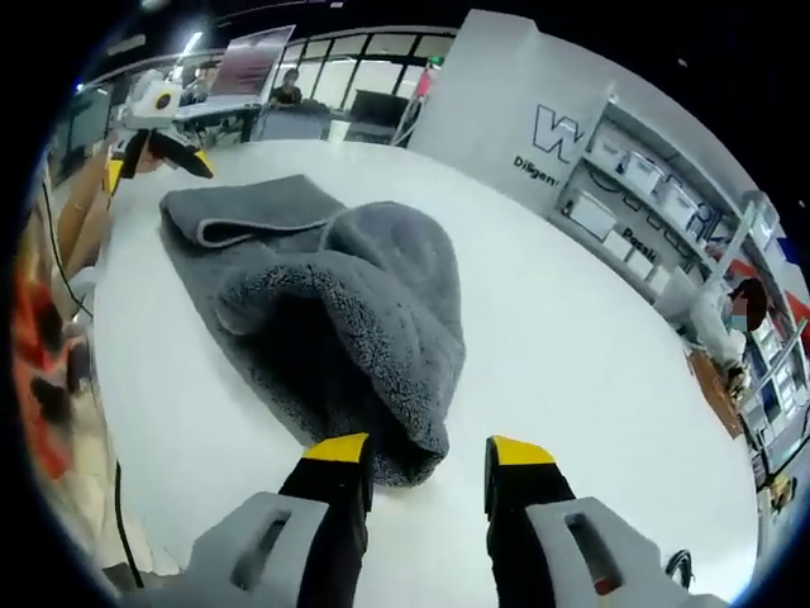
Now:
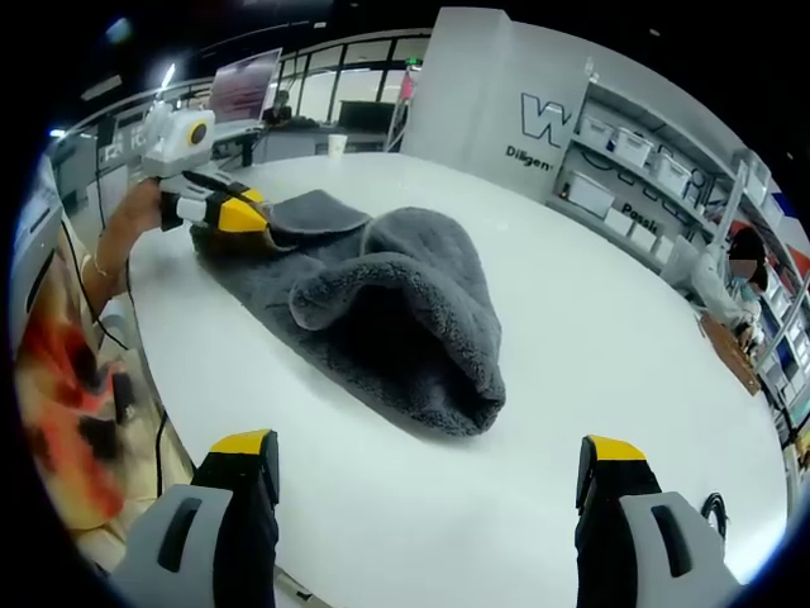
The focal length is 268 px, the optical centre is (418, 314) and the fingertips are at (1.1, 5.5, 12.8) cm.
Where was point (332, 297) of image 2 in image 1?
[247, 301]
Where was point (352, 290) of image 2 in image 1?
[267, 297]
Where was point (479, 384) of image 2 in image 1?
[411, 433]
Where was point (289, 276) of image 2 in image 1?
[236, 266]
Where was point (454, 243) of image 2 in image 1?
[431, 247]
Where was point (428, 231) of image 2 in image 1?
[403, 230]
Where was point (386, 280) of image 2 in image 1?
[302, 289]
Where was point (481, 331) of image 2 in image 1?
[427, 364]
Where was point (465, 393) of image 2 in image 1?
[397, 438]
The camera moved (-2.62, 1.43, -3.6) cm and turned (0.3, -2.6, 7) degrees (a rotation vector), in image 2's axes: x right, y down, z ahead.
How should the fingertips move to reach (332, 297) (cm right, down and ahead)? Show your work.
In image 1: (247, 301)
Lens distortion: too large to triangulate
Depth ≈ 15.0 cm
Right of the camera ≈ -5.0 cm
Down from the camera ≈ -1.0 cm
From the fingertips = (right, down, depth) − fingertips = (-5.0, -1.0, 15.0) − (1.1, 5.5, 12.8) = (-6.1, -6.5, 2.2) cm
Between the fingers? no
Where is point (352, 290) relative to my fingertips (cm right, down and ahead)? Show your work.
In image 1: (267, 297)
Lens distortion: too large to triangulate
Depth ≈ 14.6 cm
Right of the camera = (x − centre x) × depth / focal length = (352 − 418) × 14.6 / 268 = -3.6 cm
Down from the camera = (y − centre y) × depth / focal length = (290 − 314) × 14.6 / 268 = -1.3 cm
From the fingertips = (right, down, depth) − fingertips = (-3.6, -1.3, 14.6) − (1.1, 5.5, 12.8) = (-4.7, -6.8, 1.8) cm
Between the fingers? no
